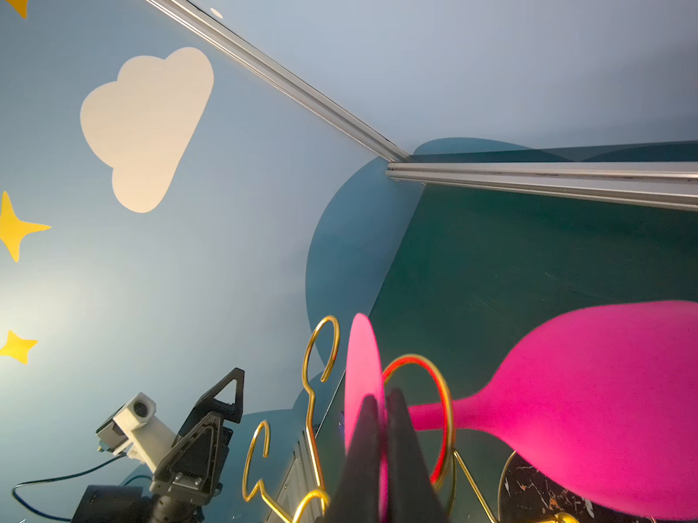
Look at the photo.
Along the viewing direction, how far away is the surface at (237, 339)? 74.4 cm.
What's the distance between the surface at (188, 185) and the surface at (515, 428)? 67.5 cm.
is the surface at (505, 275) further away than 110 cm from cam No.
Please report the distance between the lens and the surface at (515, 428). 10.7 cm.
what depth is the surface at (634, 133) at 26.1 cm.
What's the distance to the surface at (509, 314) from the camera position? 41.2 cm.
